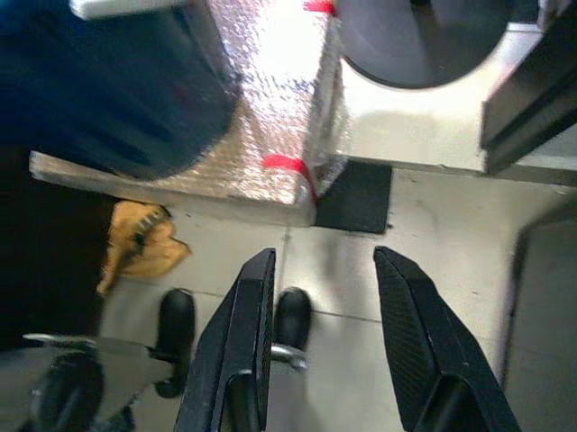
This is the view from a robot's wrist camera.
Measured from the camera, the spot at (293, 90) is 0.45 meters away.
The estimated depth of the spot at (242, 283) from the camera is 0.09 meters.
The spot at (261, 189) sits 0.44 meters from the camera.
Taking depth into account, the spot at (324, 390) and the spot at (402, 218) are 0.34 meters apart.
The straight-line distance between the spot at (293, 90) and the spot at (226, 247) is 0.37 meters.
